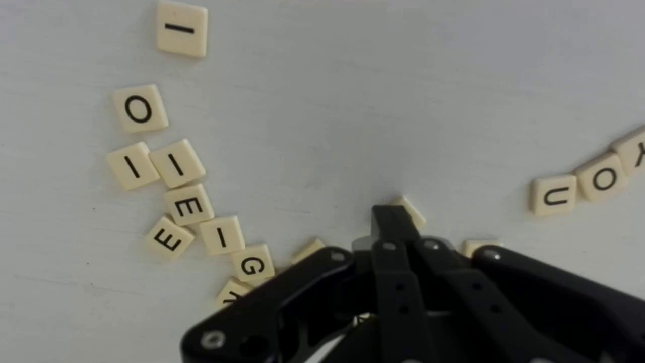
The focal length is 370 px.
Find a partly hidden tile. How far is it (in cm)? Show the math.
Location: (128, 160)
Endpoints: (124, 148), (139, 185)
Apparent size = sqrt((139 - 124)**2 + (185 - 148)**2) = 40 px
True size ~ 1.8 cm
Depth = focal length * true size / apparent size = 370 * 1.8 / 40 = 16.6 cm
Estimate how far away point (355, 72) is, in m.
0.154
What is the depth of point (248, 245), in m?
0.186
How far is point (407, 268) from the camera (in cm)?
11.0
